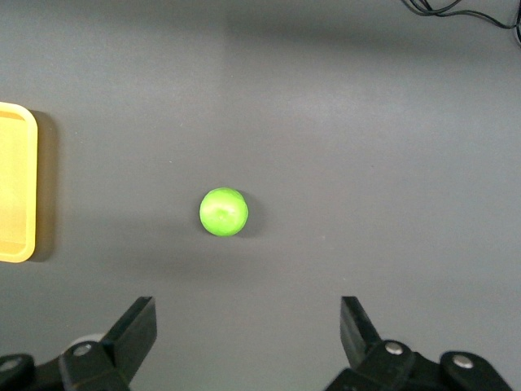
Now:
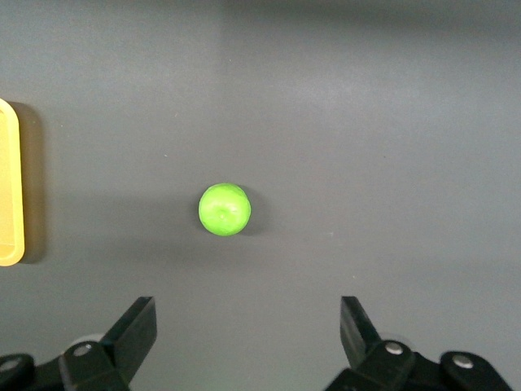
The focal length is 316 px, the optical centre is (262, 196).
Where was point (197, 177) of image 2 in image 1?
[199, 182]
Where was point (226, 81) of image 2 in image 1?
[228, 95]
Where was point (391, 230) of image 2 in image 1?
[379, 235]
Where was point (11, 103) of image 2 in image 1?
[32, 111]
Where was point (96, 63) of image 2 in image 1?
[110, 76]
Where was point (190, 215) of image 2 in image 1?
[192, 216]
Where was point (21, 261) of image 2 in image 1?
[30, 259]
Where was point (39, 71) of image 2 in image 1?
[58, 83]
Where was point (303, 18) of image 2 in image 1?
[298, 40]
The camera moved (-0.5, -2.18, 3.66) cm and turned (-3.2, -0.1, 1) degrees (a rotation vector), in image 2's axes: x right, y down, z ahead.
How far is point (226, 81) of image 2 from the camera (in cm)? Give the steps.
Same point in image 1: (228, 95)
Lens distortion: small
Without the rotation = (228, 95) rotated by (3.2, 0.1, -1) degrees = (226, 76)
Shift in y = 76 − 81 = -5 px, too small to triangulate
Depth by eye ≈ 46.5 cm
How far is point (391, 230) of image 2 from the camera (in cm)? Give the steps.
Same point in image 1: (379, 235)
Lens distortion: small
Without the rotation = (379, 235) rotated by (3.2, 0.1, -1) degrees = (380, 215)
Shift in y = 215 − 230 = -15 px
Pixels from centre = 215 − 196 = 19 px
Depth = (focal length × move down − pixels from centre × move ahead) ÷ shift = (316 × (-2.18) − 19 × 3.66) ÷ (-15) = (-688.88 − 69.54) ÷ (-15) = -758.42 ÷ (-15) = 50.6 cm
